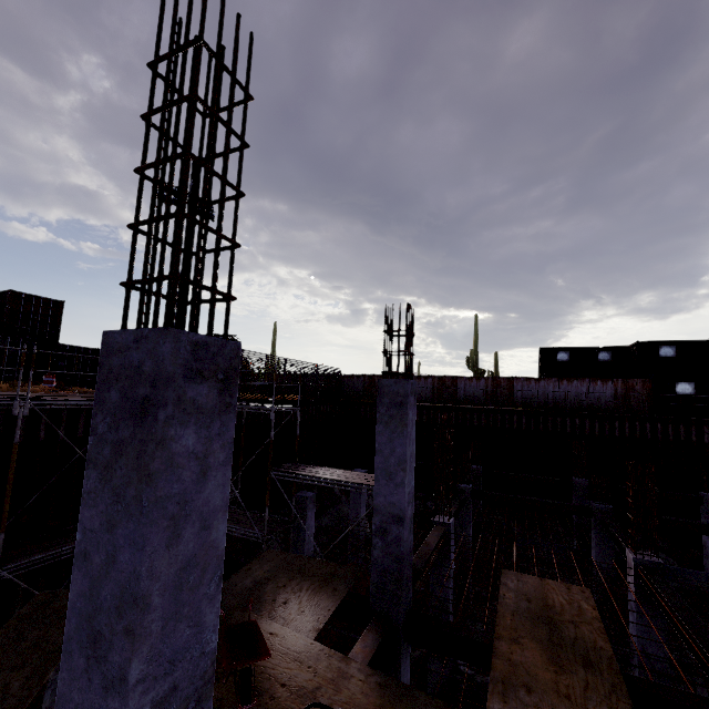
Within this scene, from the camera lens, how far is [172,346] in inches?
80.7

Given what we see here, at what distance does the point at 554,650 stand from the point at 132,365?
7.13 metres

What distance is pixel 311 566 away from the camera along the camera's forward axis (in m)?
7.82

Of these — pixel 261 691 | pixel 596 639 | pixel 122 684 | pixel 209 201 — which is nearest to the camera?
pixel 122 684

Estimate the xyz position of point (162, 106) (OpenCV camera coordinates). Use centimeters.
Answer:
(-128, -165, 237)

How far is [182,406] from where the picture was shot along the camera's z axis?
211 centimetres

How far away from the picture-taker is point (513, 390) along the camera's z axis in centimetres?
2591

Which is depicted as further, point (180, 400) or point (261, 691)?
point (261, 691)

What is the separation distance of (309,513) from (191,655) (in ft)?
37.2

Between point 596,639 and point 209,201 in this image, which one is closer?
point 209,201

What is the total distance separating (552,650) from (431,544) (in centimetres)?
405

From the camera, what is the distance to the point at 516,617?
6266mm

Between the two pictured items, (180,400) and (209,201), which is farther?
(209,201)

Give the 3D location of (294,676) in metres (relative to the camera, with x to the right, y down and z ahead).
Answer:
(-0.80, 4.26, 4.69)

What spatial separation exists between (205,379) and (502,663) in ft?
19.9

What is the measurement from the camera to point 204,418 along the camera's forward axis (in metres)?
2.26

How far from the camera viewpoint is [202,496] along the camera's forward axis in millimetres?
2234

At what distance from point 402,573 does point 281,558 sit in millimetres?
3303

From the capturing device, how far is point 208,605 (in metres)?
2.28

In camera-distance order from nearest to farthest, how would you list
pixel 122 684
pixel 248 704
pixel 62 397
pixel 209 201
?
pixel 122 684 → pixel 209 201 → pixel 248 704 → pixel 62 397

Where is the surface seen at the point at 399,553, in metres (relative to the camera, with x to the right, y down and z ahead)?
(0.79, 3.49, 6.22)

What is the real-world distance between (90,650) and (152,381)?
1518mm

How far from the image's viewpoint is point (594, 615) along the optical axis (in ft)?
21.1
